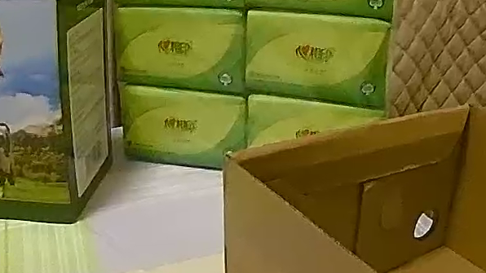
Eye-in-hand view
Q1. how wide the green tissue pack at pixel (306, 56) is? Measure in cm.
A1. 7.6 centimeters.

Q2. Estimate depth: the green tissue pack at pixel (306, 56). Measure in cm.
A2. 53.1 centimeters.

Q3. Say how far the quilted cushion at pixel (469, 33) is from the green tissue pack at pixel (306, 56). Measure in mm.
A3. 361 millimeters.

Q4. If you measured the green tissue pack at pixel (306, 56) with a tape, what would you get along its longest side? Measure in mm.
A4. 126 millimeters.

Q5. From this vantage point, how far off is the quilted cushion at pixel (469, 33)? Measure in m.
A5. 0.797 meters.

